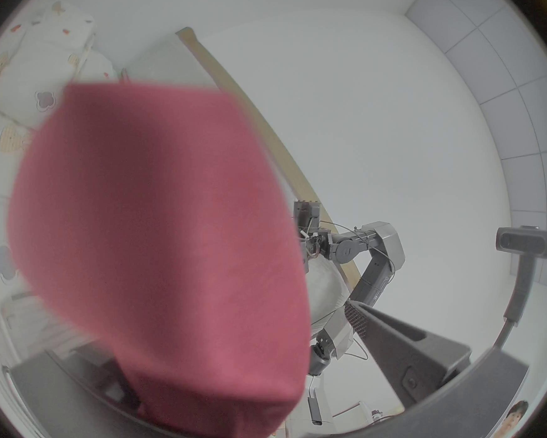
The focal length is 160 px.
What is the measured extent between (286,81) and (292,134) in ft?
0.905

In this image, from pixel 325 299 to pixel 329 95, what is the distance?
0.820 metres

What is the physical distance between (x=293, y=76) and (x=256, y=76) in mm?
167

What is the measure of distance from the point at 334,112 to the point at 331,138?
0.133 m

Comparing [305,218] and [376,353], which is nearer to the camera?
[376,353]

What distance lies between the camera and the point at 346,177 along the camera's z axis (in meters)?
0.614

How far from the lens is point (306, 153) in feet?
1.978

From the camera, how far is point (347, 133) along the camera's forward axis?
0.608m

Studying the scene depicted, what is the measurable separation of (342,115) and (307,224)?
23.36 inches

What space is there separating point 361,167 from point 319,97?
0.357 metres

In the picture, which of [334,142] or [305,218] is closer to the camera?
[305,218]

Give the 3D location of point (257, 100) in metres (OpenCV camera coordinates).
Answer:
(-0.065, -0.498, 0.589)

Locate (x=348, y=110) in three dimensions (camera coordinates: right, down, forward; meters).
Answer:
(0.331, -0.476, 0.603)

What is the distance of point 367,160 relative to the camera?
61.3cm

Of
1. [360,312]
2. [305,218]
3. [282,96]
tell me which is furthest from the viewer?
[282,96]

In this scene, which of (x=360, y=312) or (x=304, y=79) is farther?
(x=304, y=79)

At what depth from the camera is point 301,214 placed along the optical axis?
317 mm

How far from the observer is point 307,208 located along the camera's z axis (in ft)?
1.006

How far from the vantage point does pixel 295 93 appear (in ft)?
1.951

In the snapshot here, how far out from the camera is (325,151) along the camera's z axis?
23.88 inches

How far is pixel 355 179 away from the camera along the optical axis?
24.24 inches

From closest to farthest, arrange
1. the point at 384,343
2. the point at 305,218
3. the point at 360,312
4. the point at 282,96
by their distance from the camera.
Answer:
the point at 384,343 < the point at 360,312 < the point at 305,218 < the point at 282,96

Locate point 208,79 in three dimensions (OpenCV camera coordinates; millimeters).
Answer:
(-222, -486, 436)
